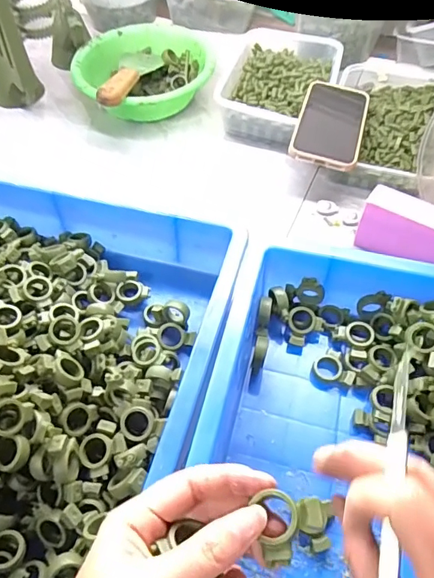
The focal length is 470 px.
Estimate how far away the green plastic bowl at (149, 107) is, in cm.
69.6
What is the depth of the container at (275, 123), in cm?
68.7
